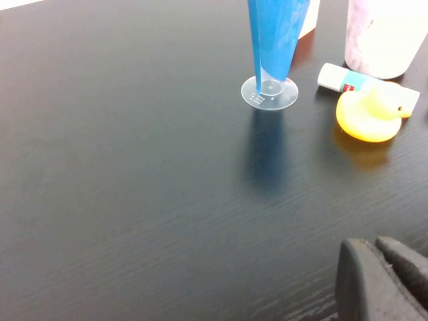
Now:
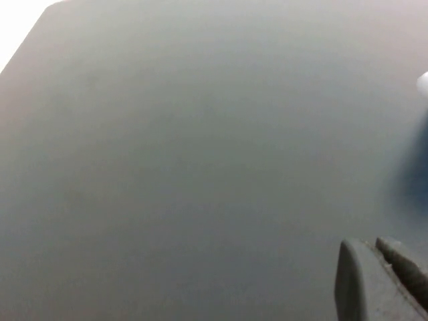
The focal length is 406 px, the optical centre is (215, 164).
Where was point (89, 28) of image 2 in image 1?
out of view
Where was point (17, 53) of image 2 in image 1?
out of view
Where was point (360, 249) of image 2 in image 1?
on the gripper
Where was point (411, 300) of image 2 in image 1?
on the gripper
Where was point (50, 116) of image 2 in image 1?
out of view
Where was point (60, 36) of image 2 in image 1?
out of view
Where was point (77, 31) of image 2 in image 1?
out of view
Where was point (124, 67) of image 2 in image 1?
out of view
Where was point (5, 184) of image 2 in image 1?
out of view
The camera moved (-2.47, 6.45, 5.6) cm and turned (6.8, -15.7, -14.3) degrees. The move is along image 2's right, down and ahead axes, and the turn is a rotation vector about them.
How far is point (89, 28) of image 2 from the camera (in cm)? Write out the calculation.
Match in image 1: out of view, so can't triangulate
Depth ≈ 41.2 cm
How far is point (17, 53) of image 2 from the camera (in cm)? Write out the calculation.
Match in image 1: out of view, so can't triangulate
Depth ≈ 37.2 cm
